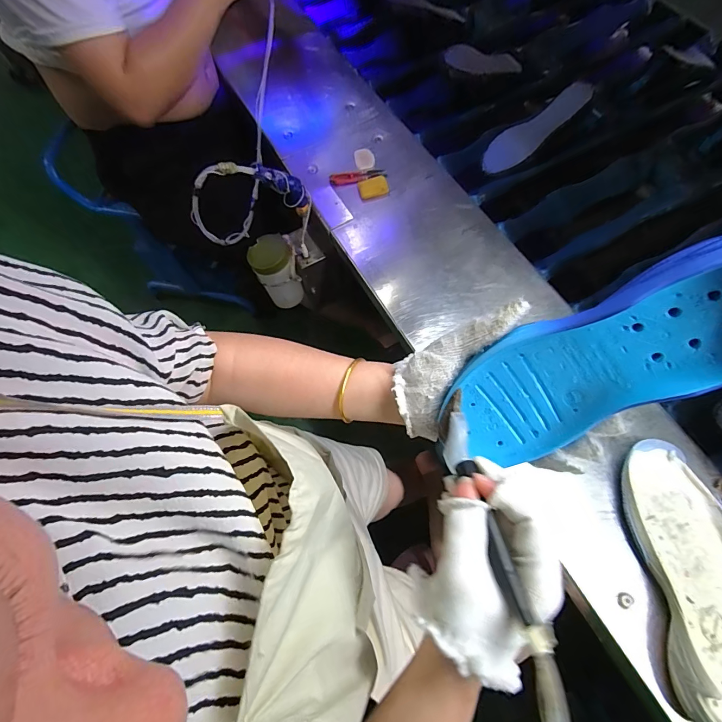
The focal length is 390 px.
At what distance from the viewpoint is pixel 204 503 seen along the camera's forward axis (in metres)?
0.207

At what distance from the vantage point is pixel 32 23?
589 mm

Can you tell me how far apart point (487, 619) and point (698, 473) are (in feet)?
1.449

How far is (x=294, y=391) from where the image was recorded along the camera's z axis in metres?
0.350

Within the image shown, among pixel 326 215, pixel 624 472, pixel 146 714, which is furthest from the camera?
pixel 326 215

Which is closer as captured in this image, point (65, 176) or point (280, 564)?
point (280, 564)

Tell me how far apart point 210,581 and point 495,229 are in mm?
629

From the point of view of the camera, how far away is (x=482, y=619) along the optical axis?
0.216m

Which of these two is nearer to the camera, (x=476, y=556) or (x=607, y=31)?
(x=476, y=556)

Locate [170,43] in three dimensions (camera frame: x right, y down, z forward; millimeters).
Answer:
(-315, -524, 638)

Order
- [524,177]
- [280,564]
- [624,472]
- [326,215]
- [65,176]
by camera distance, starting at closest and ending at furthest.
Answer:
[280,564] < [624,472] < [326,215] < [524,177] < [65,176]

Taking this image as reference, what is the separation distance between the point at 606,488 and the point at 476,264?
0.360 meters

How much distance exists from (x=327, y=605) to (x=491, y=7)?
1.292 m

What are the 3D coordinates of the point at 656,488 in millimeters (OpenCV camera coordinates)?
(353, 153, 462)

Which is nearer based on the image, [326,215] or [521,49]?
[326,215]

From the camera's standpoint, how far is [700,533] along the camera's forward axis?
445 millimetres

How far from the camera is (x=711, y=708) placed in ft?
1.220

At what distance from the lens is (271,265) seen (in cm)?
68.4

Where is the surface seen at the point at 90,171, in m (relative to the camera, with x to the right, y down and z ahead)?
(-0.663, -0.464, 0.947)

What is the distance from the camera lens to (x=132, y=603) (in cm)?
16.6

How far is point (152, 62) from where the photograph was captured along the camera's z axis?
651mm

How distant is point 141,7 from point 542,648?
1.012 meters

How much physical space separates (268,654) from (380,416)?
0.197m
